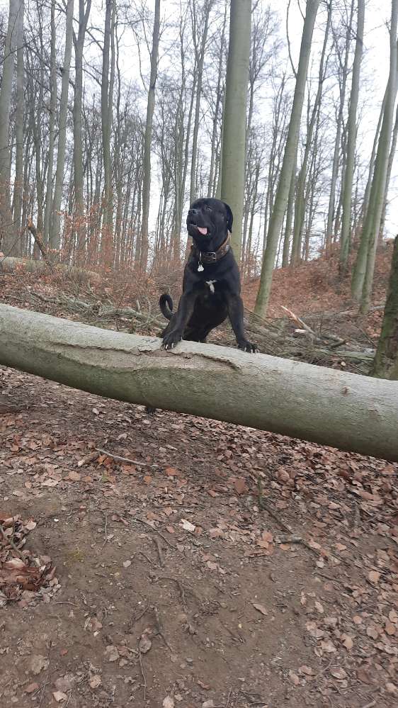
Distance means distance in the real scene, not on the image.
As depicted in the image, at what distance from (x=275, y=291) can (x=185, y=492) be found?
55.2 feet

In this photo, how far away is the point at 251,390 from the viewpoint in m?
2.85

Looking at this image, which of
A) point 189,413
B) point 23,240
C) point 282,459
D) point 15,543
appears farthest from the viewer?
point 23,240

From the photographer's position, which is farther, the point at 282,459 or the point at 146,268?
the point at 146,268

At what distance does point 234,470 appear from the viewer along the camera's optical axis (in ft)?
11.2

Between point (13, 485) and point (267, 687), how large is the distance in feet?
6.60

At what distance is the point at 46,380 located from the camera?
4.78m

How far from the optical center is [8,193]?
31.4 ft

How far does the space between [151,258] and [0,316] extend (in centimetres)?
880

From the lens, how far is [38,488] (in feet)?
9.36

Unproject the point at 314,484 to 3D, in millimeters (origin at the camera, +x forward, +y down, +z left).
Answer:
(3363, 1093, -971)

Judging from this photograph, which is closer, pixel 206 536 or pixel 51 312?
pixel 206 536

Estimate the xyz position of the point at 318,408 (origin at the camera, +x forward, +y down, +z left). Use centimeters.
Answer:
(276, 38, -82)

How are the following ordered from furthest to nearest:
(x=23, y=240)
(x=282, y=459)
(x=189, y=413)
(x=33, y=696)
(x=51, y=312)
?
1. (x=23, y=240)
2. (x=51, y=312)
3. (x=282, y=459)
4. (x=189, y=413)
5. (x=33, y=696)

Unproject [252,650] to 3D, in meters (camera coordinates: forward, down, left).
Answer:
(2.06, 1.52, -0.28)

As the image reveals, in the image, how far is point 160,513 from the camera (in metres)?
2.80

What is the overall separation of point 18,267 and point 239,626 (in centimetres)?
827

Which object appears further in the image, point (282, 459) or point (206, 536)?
point (282, 459)

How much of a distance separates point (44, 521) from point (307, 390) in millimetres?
1955

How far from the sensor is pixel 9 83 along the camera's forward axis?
424 inches

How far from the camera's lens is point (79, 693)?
1812mm

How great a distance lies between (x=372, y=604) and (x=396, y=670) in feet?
1.16

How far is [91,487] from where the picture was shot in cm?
293
